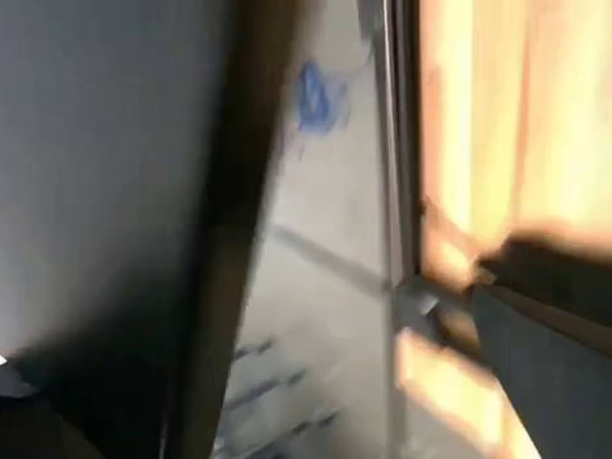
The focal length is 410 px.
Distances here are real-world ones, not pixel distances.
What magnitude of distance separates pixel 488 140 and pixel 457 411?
0.30 m

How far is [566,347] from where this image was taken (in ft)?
0.25

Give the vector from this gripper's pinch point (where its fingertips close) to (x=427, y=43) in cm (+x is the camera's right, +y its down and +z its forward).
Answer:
(9.7, -17.7, 24.4)

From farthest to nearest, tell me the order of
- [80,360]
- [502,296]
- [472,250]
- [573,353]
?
[472,250]
[502,296]
[573,353]
[80,360]

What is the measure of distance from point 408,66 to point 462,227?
6.04 inches

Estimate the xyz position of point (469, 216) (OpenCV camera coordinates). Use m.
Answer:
(0.146, -0.012, 0.374)

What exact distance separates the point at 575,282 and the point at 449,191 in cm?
12.5

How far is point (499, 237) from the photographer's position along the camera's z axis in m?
0.36

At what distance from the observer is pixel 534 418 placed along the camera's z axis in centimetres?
8.5

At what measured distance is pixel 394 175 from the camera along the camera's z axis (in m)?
0.42

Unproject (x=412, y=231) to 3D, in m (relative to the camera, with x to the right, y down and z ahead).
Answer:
(0.110, 0.002, 0.433)

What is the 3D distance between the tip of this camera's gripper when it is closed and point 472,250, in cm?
31.0

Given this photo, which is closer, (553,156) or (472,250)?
(553,156)

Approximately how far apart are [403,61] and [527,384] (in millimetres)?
344

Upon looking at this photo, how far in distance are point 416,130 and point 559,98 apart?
129mm

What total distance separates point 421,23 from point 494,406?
369mm

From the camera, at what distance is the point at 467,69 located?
13.07 inches

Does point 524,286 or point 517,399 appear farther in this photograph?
point 524,286

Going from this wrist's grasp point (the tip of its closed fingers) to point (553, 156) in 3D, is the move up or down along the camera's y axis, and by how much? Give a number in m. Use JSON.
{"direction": "up", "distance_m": 0.072}

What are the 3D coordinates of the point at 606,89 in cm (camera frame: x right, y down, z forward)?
(18.5, -8.6, 26.0)

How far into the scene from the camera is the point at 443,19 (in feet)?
1.10

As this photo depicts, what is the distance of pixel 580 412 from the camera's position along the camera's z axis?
0.07m

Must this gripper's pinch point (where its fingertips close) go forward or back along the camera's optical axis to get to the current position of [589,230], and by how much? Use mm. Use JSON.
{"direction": "forward", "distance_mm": 183}

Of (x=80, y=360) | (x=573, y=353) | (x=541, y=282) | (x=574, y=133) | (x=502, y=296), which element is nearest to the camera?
(x=80, y=360)

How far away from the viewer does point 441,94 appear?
0.36m

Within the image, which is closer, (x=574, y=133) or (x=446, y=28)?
(x=574, y=133)

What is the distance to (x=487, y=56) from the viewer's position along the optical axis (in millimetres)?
315
